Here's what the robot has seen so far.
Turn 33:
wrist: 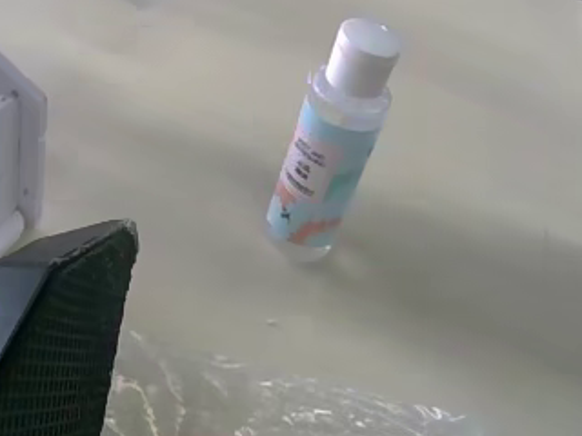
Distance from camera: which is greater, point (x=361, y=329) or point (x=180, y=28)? Point (x=180, y=28)
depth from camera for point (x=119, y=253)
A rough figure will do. Approximately 10 centimeters
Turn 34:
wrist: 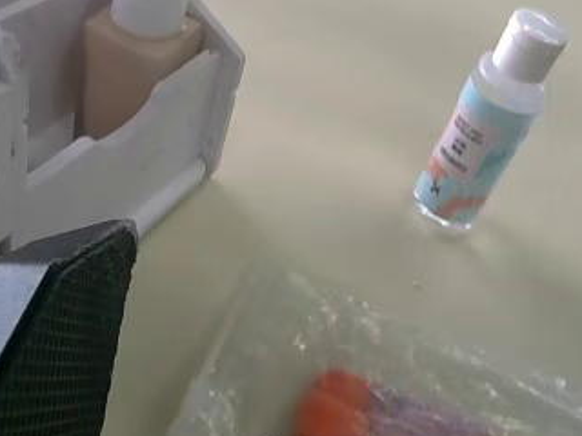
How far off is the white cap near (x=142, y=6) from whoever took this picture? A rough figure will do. Approximately 24 centimeters
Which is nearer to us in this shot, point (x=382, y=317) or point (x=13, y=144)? Point (x=13, y=144)
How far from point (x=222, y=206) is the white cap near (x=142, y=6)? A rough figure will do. Approximately 10 centimeters
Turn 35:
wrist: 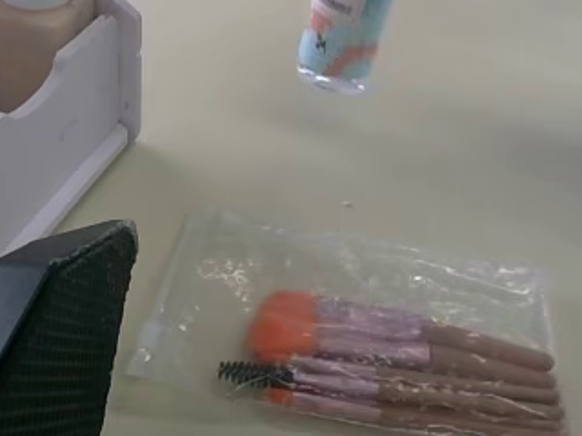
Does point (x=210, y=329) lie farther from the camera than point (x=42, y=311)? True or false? True
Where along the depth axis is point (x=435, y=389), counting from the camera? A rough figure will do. Approximately 25 centimeters
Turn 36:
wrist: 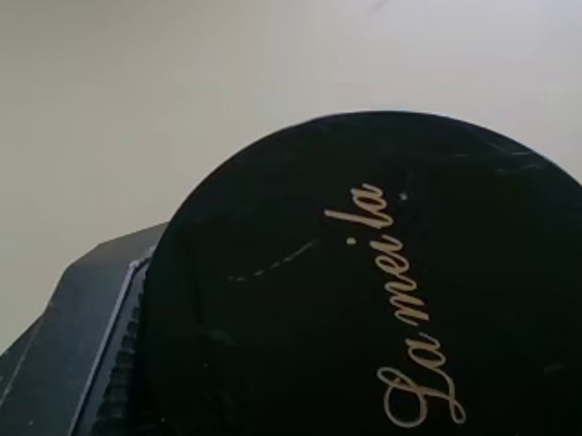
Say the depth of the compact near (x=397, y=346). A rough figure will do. Approximately 7 centimeters
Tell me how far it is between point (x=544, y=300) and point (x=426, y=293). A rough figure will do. Approximately 1 centimeter
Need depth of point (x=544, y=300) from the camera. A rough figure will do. Approximately 7 centimeters
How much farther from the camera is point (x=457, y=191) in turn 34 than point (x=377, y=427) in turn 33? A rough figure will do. 5 centimeters
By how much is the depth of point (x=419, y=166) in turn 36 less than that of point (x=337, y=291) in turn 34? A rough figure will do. 21 centimeters
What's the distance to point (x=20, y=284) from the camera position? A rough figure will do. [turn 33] Approximately 7 centimeters
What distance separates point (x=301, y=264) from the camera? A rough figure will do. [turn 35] Approximately 28 centimeters
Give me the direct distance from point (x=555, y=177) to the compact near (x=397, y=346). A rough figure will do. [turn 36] Approximately 3 centimeters
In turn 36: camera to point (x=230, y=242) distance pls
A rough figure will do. Approximately 7 centimeters
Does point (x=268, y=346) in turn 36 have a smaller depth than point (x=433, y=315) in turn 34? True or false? True
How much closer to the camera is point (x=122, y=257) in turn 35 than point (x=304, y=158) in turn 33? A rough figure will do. 18 centimeters
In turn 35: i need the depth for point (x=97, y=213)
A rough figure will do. Approximately 29 centimeters
